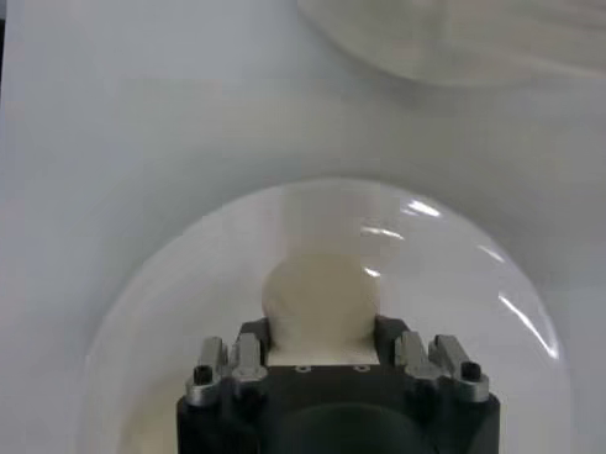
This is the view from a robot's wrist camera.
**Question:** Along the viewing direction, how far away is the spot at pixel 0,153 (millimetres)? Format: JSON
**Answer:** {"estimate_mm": 256}

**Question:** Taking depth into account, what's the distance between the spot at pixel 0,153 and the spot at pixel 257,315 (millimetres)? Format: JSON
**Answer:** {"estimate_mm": 193}

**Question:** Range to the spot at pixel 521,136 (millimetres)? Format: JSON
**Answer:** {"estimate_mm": 287}

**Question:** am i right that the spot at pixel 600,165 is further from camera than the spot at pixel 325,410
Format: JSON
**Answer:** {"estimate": true}

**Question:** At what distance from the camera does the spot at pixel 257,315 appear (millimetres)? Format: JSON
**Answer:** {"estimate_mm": 264}

